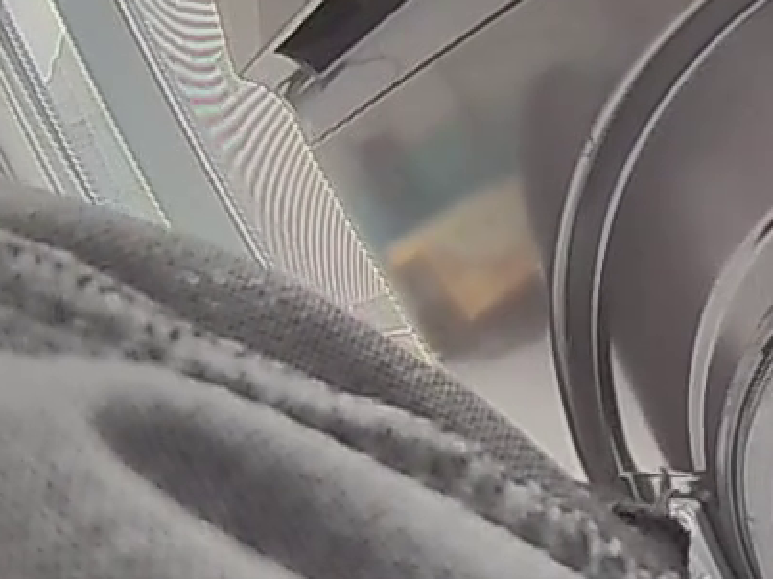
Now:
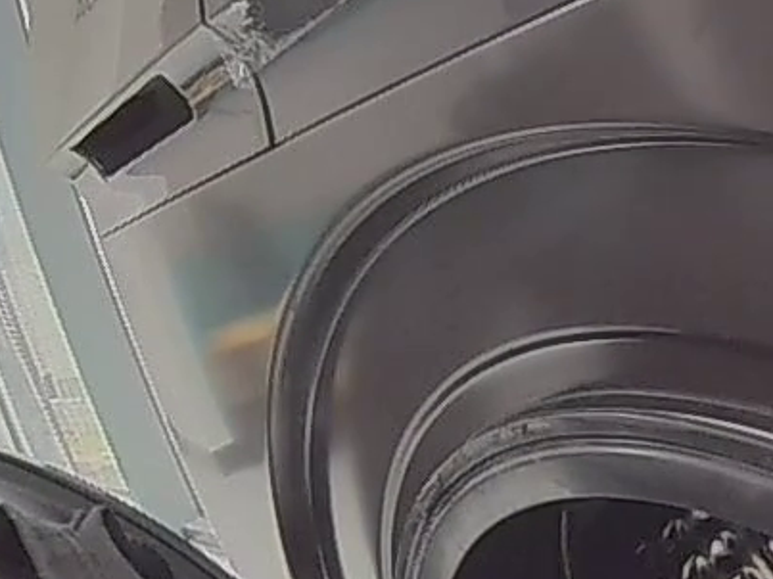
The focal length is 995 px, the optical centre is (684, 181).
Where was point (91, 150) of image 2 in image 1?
[297, 49]
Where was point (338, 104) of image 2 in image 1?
out of view
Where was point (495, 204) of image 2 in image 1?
out of view
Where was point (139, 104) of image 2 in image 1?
out of view
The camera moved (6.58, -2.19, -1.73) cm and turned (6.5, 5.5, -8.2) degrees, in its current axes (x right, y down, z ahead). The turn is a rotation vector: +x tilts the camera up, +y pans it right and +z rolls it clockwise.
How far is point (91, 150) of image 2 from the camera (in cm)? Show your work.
Same point in image 1: (297, 49)
Lens distortion: too large to triangulate
Estimated depth ≈ 36.5 cm
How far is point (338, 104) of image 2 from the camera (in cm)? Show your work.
Same point in image 1: out of view, so can't triangulate
Estimated depth ≈ 24.5 cm
